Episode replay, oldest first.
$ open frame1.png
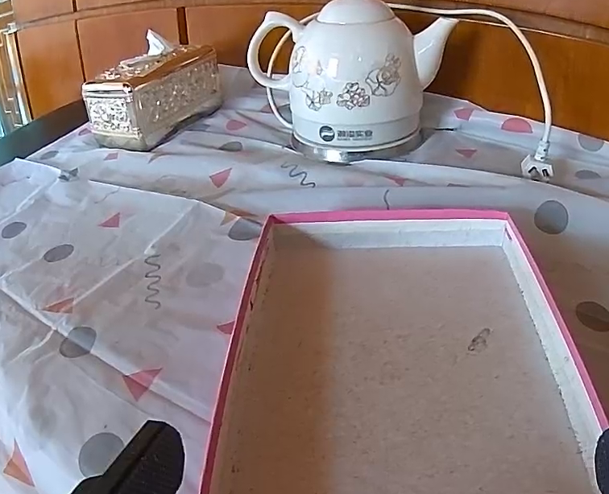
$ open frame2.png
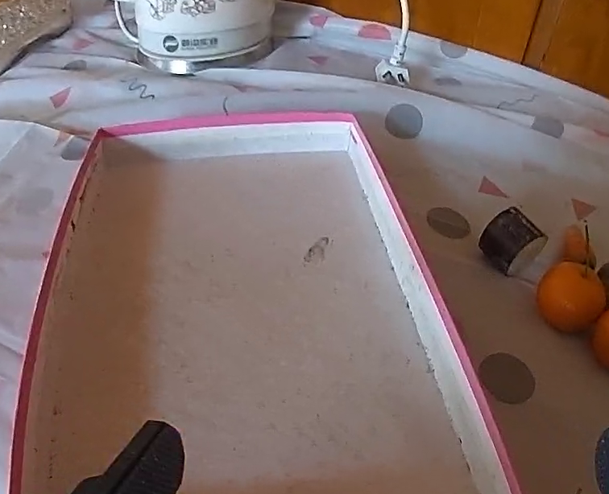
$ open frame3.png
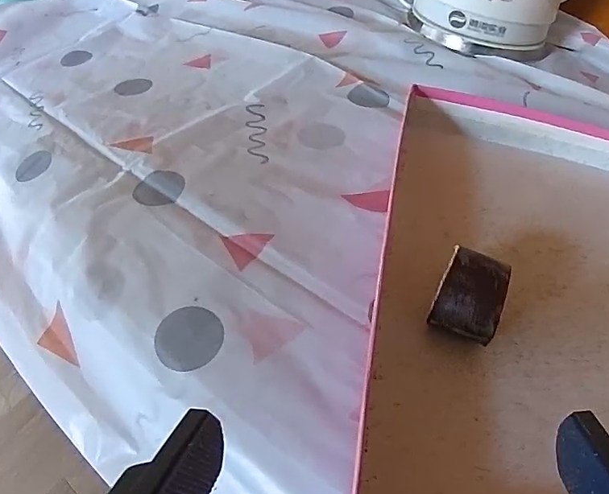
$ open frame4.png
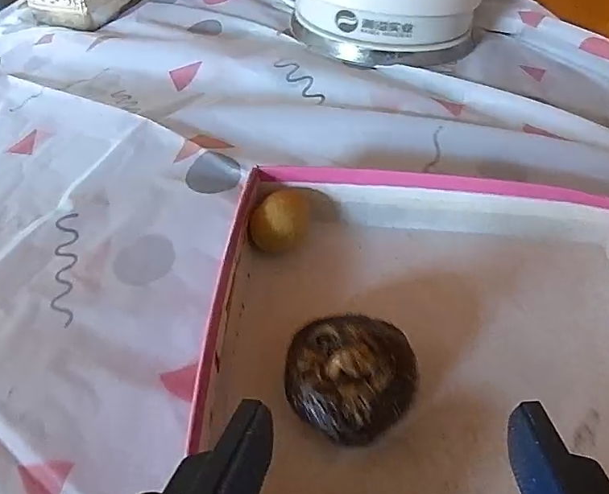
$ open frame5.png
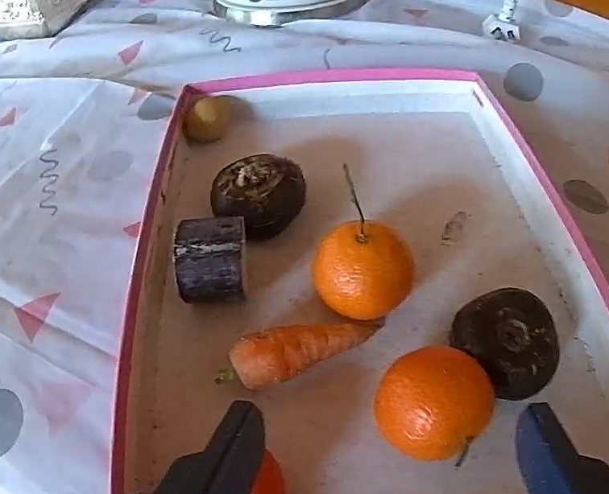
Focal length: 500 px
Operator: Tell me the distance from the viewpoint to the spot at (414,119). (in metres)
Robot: It's roughly 0.302 meters from the lens.
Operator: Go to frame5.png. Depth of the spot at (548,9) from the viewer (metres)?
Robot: Around 0.420 meters.
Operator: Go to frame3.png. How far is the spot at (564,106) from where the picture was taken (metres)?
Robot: I'd say 0.342 meters.
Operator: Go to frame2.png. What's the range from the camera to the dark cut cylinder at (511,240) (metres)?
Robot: I'd say 0.271 meters.
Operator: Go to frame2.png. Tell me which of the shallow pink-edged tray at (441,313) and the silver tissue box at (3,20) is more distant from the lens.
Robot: It would be the silver tissue box.
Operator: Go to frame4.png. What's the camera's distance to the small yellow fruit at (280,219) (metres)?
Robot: It's 0.209 meters away.
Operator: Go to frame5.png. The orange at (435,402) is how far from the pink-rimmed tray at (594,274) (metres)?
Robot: About 0.097 meters.
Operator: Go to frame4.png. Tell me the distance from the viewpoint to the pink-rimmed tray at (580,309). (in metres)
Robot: Its depth is about 0.202 meters.
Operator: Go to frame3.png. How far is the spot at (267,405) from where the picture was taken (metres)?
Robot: Close to 0.186 meters.
